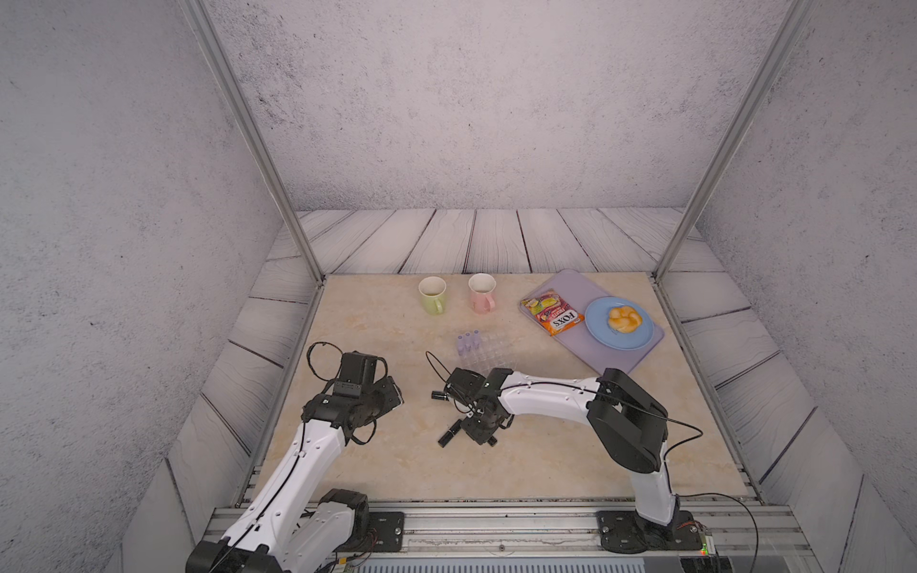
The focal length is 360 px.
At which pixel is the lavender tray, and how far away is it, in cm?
(581, 291), 118.7 cm
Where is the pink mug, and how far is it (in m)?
(482, 286), 1.080 m
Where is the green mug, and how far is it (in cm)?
(432, 289), 108.3 cm
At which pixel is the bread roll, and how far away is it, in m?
(624, 320), 1.065 m
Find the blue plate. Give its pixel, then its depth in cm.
(596, 319), 108.8 cm
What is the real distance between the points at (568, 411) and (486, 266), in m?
0.769
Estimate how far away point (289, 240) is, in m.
1.115
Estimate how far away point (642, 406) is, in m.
0.517
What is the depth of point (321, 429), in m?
0.534
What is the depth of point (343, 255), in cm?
121.0
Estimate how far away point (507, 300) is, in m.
1.186
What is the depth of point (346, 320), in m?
1.121
